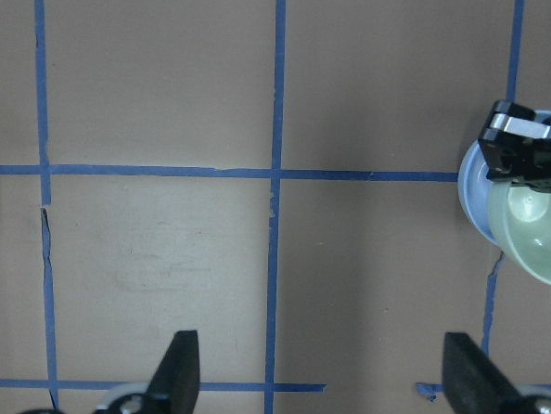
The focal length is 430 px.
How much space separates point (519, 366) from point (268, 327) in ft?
0.962

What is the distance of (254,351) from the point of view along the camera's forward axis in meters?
0.489

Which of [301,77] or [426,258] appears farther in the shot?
[426,258]

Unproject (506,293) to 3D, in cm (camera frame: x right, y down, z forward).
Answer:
(25.8, 9.7, 48.3)

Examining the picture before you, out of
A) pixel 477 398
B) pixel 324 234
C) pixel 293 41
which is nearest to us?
pixel 477 398

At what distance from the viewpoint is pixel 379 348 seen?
49.1 cm

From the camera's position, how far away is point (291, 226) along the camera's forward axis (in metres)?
0.470

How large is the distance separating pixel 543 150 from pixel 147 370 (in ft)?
1.464

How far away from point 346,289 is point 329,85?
0.222m

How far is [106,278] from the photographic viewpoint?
0.475m

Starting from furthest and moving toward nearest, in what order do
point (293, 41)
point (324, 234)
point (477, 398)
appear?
point (324, 234)
point (293, 41)
point (477, 398)

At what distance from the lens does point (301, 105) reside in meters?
0.451

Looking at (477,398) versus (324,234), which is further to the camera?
(324,234)

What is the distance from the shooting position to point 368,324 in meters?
0.487

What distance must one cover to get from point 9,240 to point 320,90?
375 mm

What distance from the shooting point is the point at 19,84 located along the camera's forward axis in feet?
1.458

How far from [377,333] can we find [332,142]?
0.221 m

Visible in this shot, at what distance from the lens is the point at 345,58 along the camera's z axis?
1.461 feet

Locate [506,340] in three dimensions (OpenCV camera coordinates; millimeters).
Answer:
(264, 152, 491)

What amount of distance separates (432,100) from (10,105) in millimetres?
445

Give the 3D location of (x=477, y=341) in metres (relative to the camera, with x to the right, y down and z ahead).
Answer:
(0.230, 0.153, 0.491)

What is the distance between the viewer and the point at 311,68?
44.6cm

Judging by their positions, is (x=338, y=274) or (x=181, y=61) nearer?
(x=181, y=61)
